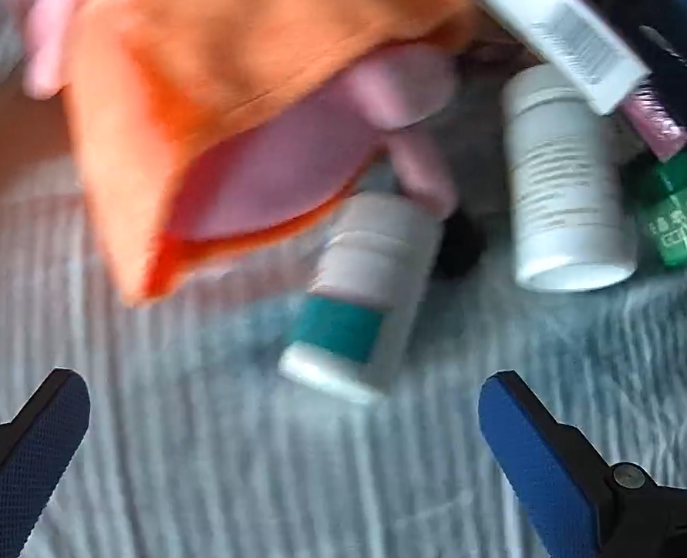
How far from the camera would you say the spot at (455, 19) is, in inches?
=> 4.7 in.
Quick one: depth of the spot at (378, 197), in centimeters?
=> 14.9 cm.
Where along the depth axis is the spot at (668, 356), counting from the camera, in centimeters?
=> 18.0 cm.
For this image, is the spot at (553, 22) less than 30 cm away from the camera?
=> Yes.
